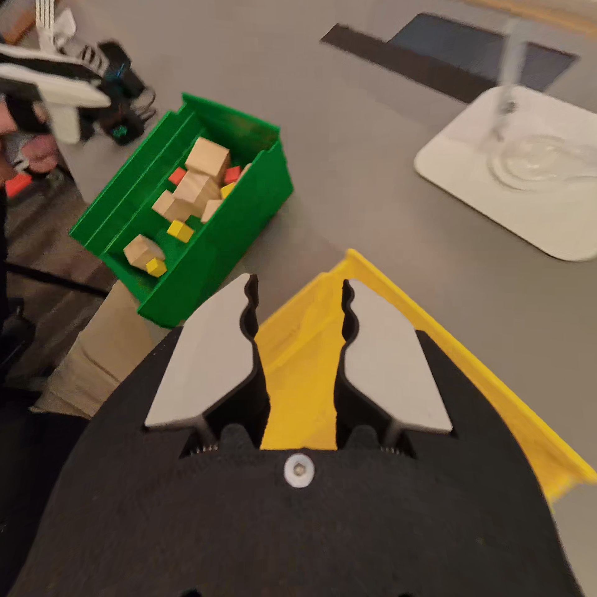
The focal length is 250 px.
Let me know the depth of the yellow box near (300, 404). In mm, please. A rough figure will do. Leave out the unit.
303
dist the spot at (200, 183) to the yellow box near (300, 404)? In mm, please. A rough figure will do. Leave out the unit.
356
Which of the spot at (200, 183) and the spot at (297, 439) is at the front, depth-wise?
spot at (297, 439)
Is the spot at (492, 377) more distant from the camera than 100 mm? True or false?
True
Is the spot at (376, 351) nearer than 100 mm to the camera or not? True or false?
True
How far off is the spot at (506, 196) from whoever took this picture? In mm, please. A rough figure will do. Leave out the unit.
298
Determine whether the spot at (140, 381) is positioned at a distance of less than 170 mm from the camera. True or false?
True
